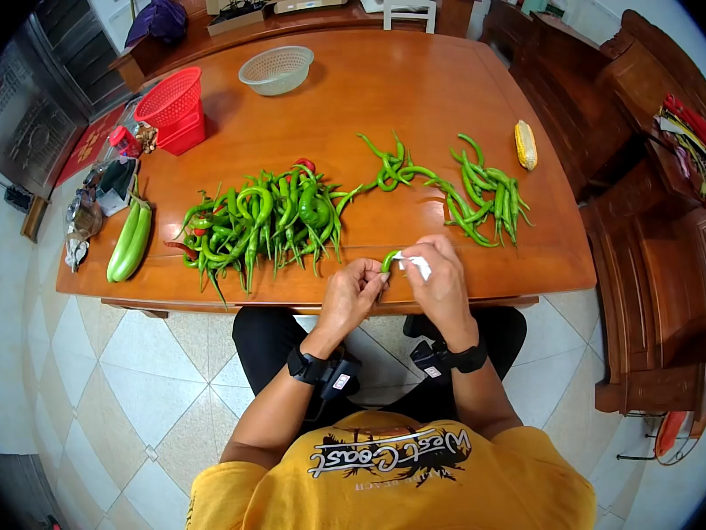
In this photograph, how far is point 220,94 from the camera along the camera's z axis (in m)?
0.57

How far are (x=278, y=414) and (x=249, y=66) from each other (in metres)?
0.74

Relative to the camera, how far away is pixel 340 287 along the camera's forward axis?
0.33 meters

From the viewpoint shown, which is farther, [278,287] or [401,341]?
[401,341]

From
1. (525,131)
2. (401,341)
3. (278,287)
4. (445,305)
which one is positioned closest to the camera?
(445,305)

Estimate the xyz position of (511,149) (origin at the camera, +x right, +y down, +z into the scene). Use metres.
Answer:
(0.341, -0.249, 0.476)

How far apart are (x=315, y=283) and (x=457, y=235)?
0.24 m

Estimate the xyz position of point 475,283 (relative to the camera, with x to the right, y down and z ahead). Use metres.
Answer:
(0.193, 0.030, 0.399)

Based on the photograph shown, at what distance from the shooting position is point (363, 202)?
1.431 feet

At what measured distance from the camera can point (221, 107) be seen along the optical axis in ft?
1.78

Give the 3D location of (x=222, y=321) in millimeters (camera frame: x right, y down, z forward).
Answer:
(-498, 212, 934)

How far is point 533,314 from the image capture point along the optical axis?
3.006 feet

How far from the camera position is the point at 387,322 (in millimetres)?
924

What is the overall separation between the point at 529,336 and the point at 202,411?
1312 millimetres

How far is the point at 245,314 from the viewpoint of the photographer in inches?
20.60

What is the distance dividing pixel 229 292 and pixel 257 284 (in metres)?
0.05

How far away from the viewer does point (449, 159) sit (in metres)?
0.46

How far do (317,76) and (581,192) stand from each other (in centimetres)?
130.1

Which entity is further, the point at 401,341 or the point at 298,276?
the point at 401,341

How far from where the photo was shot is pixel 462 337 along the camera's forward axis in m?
0.30

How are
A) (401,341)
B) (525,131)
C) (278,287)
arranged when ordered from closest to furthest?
(278,287) < (525,131) < (401,341)

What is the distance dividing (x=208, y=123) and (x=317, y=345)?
1.886 feet
